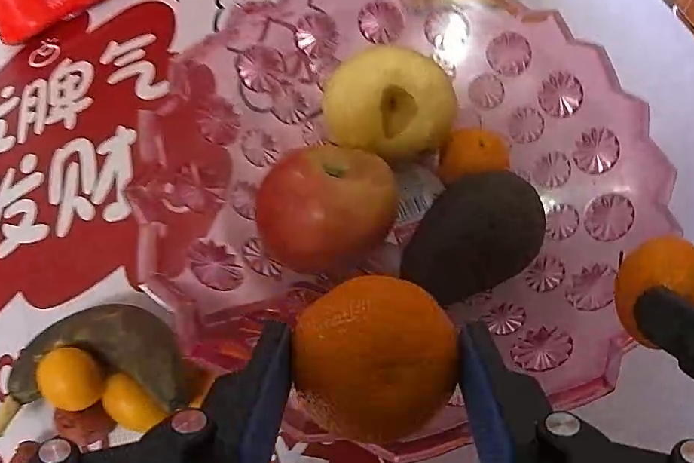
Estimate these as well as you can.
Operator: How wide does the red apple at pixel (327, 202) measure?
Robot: 7 cm
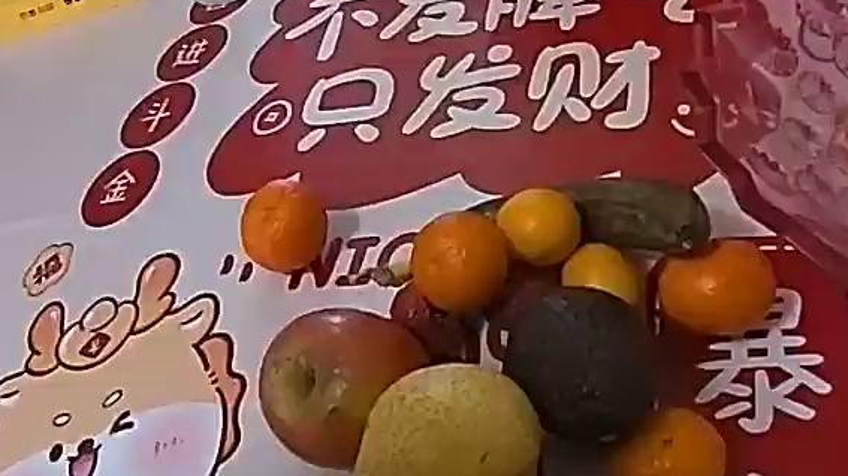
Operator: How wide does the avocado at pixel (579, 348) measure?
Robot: 5 cm
